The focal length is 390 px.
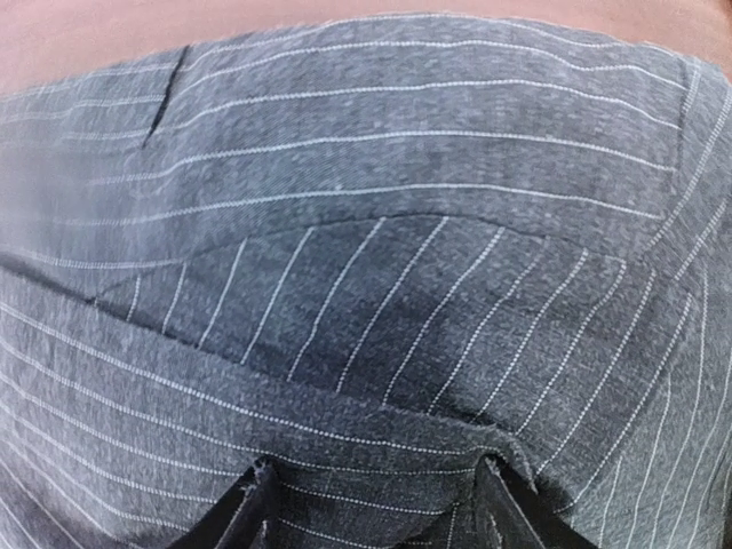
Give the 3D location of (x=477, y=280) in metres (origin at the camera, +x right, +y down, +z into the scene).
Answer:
(0.026, 0.002, 0.094)

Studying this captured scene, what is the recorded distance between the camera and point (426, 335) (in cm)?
9.2

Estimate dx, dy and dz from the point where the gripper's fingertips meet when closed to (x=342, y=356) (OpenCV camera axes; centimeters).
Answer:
(-0.9, -3.4, 0.0)

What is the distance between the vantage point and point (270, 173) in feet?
0.325

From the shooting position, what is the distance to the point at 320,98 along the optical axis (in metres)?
0.099

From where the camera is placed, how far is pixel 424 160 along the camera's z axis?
0.318 ft

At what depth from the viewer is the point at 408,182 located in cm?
9.7

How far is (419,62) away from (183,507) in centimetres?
14.1

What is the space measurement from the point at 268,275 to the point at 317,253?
0.014 m

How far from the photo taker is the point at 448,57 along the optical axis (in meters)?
0.097

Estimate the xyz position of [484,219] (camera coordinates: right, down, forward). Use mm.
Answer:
(29, -14, 95)

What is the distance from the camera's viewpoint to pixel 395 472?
86 mm

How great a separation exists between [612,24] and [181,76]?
142mm

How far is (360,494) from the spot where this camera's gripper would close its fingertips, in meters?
0.008

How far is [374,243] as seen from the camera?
0.096 metres

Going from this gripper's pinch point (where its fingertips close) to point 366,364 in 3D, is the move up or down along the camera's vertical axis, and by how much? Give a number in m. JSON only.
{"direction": "up", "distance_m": 0.032}

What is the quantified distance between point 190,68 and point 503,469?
143mm

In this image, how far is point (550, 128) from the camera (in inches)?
3.72

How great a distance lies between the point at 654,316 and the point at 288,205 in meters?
0.106

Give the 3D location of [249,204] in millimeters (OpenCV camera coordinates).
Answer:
(-32, -18, 99)

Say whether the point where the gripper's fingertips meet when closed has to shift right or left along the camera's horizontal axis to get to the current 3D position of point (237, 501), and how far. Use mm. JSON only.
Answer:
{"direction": "left", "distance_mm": 30}

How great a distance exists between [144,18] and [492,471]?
0.584 feet
